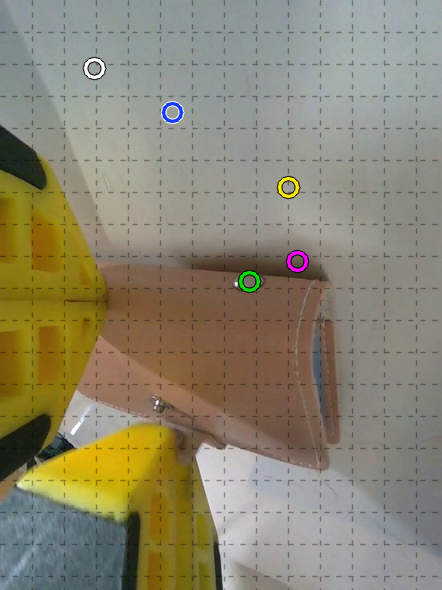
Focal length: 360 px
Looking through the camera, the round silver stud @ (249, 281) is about 8 cm away.
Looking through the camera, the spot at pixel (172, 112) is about 6 cm away.
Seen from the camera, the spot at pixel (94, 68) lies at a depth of 6 cm.
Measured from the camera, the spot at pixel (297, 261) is 8 cm away.
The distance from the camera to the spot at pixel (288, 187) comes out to 7 cm.
